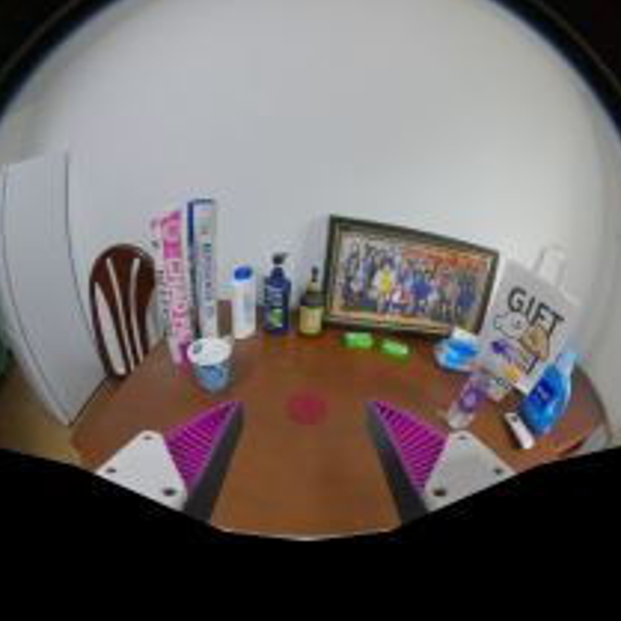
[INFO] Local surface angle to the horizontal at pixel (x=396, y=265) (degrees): 78
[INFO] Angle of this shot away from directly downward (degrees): 61
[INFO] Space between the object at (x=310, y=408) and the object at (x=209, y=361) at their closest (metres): 0.13
